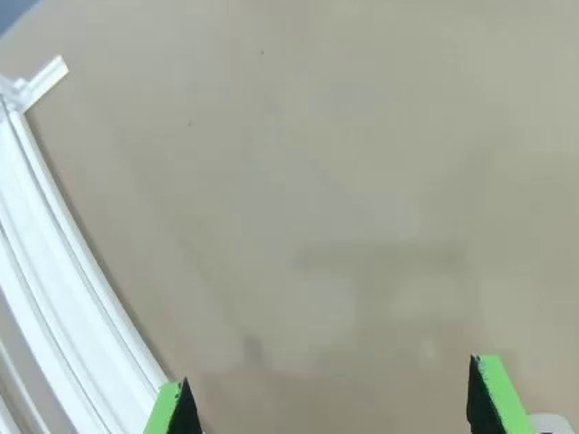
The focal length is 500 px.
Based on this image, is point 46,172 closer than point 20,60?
Yes

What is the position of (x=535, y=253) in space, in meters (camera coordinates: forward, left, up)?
(0.226, -0.121, -0.017)

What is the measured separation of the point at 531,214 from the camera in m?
0.230

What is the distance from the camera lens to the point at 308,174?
0.833 feet

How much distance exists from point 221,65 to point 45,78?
12.5 centimetres

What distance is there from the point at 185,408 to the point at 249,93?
0.186m

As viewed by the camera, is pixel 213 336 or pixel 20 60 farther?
pixel 20 60

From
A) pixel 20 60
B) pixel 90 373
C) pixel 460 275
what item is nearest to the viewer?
pixel 460 275

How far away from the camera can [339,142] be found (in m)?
0.254

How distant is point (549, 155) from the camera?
23.2 cm

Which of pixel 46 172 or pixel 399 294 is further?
pixel 46 172

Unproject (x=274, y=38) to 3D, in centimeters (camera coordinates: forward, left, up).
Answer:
(27.1, 0.9, 10.1)

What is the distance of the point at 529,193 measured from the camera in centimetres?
23.2

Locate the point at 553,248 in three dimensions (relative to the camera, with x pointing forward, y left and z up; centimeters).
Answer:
(22.5, -13.1, -1.5)

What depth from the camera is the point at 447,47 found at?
0.824ft

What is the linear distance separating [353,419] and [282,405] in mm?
36

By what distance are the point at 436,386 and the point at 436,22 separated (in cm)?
19.2

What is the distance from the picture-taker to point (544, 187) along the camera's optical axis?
0.756 ft

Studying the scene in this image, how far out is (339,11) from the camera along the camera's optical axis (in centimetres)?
26.6

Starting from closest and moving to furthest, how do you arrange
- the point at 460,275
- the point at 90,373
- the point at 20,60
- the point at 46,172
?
1. the point at 460,275
2. the point at 90,373
3. the point at 46,172
4. the point at 20,60

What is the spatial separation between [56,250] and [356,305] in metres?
0.173

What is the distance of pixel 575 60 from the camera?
23.7 centimetres

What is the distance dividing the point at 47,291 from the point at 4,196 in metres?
0.072
